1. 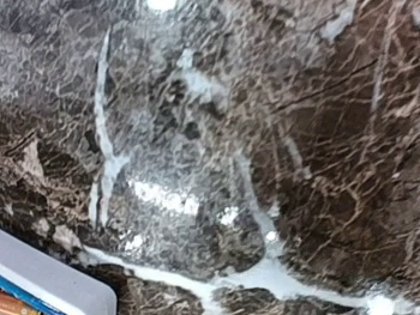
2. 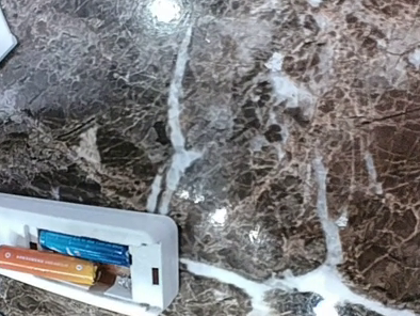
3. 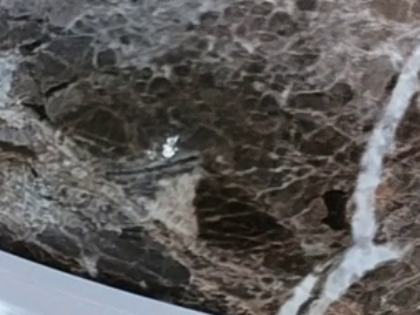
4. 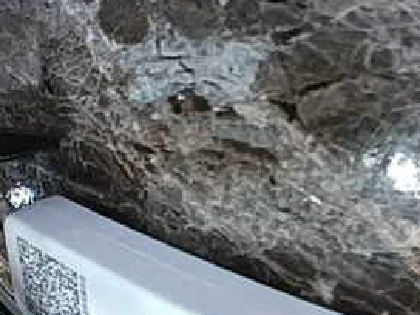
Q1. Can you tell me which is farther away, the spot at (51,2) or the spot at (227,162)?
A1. For the spot at (51,2) versus the spot at (227,162), the deeper object is the spot at (51,2).

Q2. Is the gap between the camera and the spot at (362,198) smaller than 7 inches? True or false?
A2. true

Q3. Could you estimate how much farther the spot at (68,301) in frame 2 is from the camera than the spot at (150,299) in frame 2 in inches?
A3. Depth-wise, the spot at (68,301) in frame 2 exceeds the spot at (150,299) in frame 2 by 1.6 inches.

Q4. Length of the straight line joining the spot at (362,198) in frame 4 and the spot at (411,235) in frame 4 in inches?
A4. The straight-line distance between the spot at (362,198) in frame 4 and the spot at (411,235) in frame 4 is 0.5 inches.

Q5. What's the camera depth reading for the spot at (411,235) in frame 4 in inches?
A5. The z-distance from the camera to the spot at (411,235) in frame 4 is 3.7 inches.

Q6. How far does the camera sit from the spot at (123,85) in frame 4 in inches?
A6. The range from the camera to the spot at (123,85) in frame 4 is 5.0 inches.

